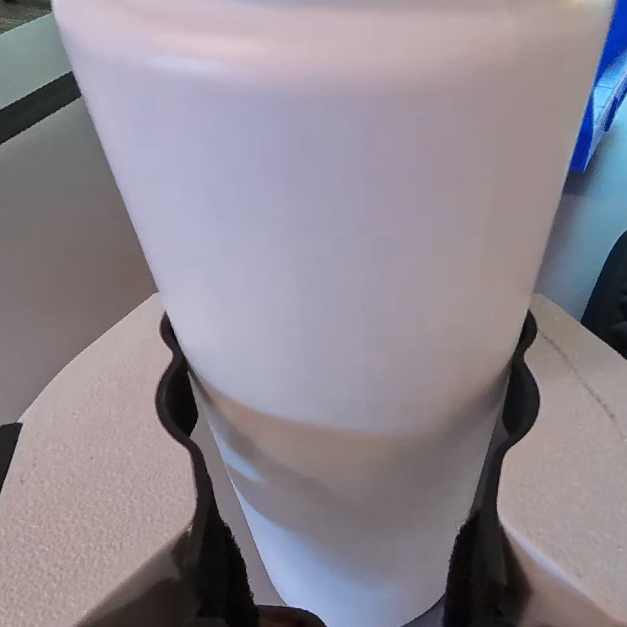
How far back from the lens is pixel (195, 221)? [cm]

7.0

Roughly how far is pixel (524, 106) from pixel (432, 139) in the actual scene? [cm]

1.1

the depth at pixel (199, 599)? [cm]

7.2

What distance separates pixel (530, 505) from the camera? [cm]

7.0

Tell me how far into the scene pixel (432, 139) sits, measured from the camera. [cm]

5.7

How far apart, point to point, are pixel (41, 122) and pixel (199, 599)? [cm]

49.1

